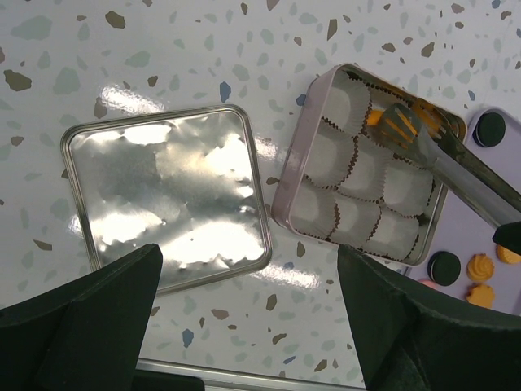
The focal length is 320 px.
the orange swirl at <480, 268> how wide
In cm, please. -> About 3.8 cm across.
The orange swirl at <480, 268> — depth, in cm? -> It's roughly 44.1 cm from the lens.
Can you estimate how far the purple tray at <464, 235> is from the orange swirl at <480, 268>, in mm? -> My estimate is 51 mm.
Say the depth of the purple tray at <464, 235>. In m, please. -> Somewhere near 0.442 m.
